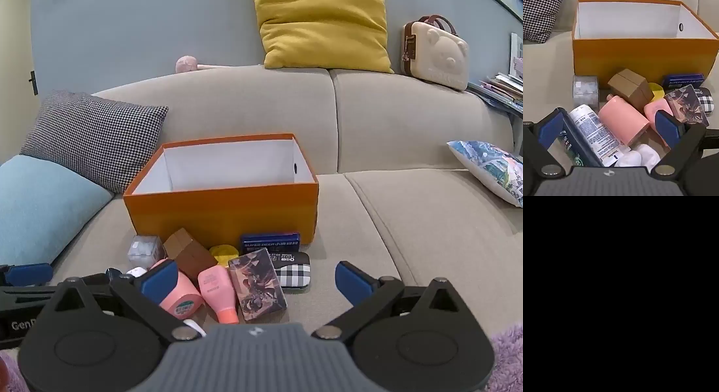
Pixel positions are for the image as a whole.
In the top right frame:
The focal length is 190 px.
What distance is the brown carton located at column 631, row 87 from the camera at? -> Approx. 29.1 centimeters
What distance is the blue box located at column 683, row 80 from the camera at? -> Approx. 35.3 centimeters
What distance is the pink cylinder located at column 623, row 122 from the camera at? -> Approx. 26.9 centimeters
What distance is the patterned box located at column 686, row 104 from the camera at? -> Approx. 30.4 centimeters
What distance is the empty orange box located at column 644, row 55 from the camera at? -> Approx. 32.5 centimeters
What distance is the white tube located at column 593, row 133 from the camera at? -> Approx. 27.3 centimeters
